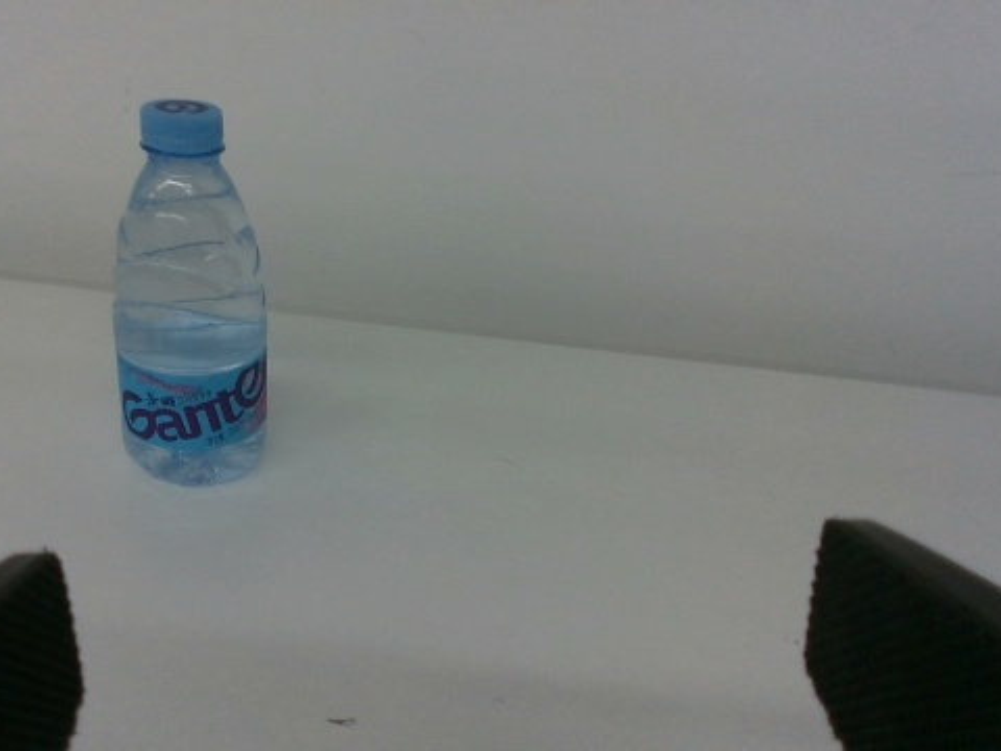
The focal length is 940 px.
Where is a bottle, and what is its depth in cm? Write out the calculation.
Location: (188, 309)
Edges: (189, 101), (189, 485)
Size in pixels = 485 - 101 = 384 px
Physical size: about 16.3 cm
Depth = focal length * physical size / size in pixels = 940 * 16.3 / 384 = 39.9 cm
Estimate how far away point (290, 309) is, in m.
0.660
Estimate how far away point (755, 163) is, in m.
0.585
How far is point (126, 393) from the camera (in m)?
0.406
